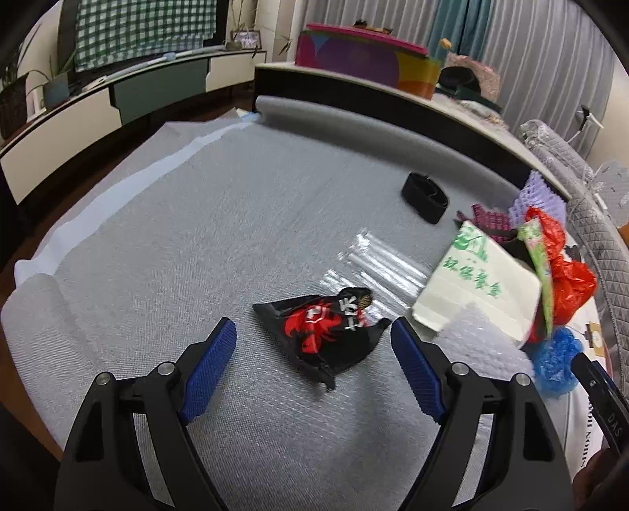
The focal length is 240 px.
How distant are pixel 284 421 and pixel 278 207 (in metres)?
0.170

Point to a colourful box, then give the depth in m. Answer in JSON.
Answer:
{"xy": [366, 59], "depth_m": 0.277}

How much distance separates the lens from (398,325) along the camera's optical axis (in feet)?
0.344

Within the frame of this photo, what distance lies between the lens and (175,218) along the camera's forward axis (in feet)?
0.610

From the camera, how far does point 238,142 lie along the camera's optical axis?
286 mm

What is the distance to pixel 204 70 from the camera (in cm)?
93.8

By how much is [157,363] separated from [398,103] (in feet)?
1.282

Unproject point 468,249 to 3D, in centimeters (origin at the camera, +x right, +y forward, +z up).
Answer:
(11.0, 14.9, 0.5)

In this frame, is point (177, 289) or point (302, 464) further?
point (177, 289)

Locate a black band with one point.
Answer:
[425,193]

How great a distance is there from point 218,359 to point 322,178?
0.216 meters

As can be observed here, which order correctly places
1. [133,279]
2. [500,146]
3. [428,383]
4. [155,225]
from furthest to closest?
[500,146] → [155,225] → [133,279] → [428,383]

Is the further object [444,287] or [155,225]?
[155,225]

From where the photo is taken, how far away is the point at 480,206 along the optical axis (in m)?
0.220

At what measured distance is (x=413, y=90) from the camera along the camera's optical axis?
28.4cm

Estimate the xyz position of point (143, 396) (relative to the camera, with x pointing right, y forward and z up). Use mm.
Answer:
(-55, 53, -45)

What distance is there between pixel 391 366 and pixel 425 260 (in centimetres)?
10.4

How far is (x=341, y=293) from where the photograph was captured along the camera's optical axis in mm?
149

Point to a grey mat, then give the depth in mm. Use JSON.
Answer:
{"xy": [177, 236], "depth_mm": 173}

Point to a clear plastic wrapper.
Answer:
(377,267)

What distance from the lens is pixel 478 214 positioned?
0.217 m
